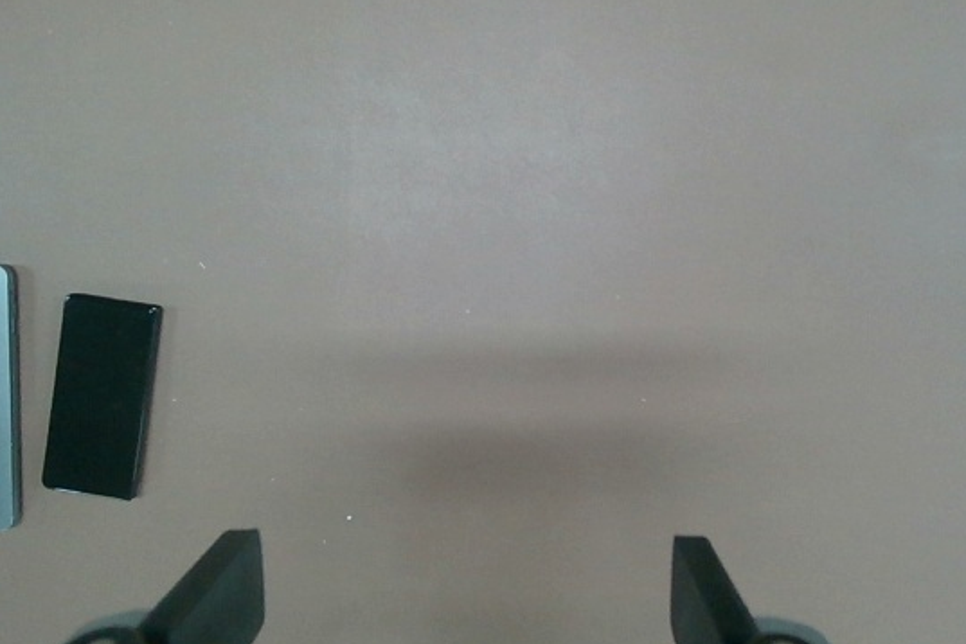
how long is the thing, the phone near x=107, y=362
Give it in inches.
6.1 in
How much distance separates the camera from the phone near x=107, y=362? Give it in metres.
0.540 m
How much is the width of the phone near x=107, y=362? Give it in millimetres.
75 mm
